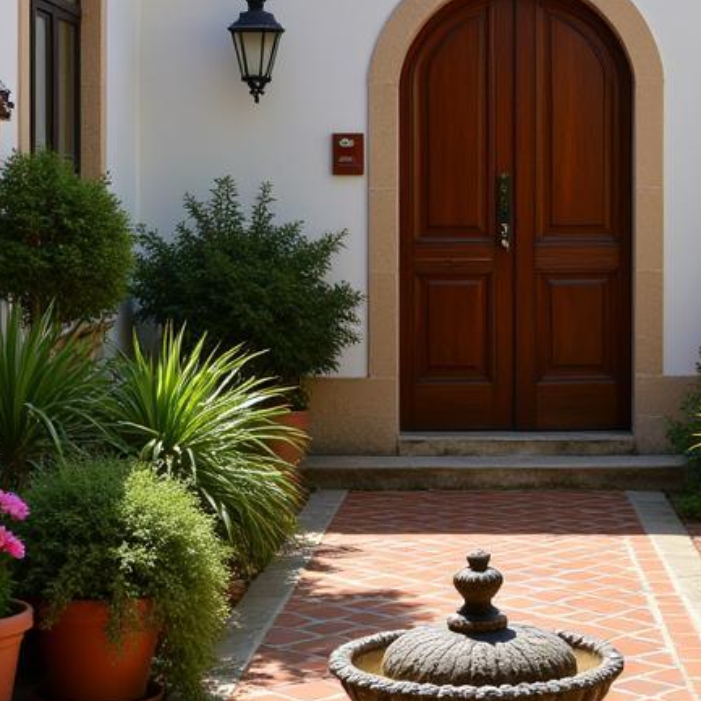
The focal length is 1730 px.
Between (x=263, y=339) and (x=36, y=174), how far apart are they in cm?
241

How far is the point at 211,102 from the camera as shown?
445 inches

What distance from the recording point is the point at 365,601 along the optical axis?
765 centimetres

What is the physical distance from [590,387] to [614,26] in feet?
7.80

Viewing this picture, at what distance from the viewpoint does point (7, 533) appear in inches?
231

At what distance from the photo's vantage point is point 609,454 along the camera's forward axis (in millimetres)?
11120

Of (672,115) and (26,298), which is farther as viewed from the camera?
(672,115)

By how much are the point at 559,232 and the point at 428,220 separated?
2.88 ft

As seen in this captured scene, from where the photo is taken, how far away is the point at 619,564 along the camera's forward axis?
333 inches

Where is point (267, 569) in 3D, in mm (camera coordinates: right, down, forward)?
(-394, 1056, 8434)

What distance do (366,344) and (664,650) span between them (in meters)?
4.66

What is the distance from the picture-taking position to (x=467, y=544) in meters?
8.94

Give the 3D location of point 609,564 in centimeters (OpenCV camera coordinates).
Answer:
(128, 105, 845)

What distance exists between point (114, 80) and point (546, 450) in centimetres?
357

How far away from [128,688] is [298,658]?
0.88 m

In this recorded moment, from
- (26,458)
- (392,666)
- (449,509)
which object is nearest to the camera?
(392,666)

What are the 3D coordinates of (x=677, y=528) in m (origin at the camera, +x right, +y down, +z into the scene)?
(1.79, 0.98, 9.38)

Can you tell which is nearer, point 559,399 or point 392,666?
point 392,666

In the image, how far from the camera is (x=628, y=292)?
11360mm

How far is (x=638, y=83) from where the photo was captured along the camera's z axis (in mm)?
11008

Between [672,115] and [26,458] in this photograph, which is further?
[672,115]

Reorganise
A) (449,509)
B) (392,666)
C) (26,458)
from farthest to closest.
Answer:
(449,509), (26,458), (392,666)

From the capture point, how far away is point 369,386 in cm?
1119
